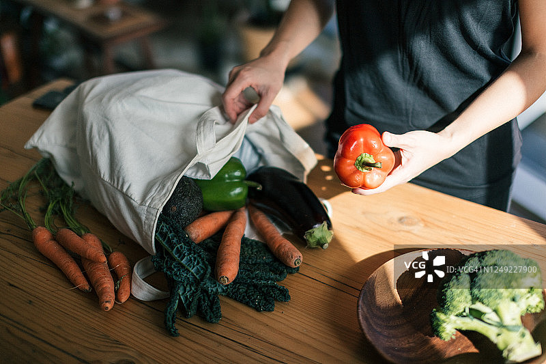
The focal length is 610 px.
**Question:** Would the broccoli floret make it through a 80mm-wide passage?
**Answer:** No

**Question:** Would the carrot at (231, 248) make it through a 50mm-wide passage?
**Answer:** Yes

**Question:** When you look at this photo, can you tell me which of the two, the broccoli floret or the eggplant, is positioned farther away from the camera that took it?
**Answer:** The eggplant

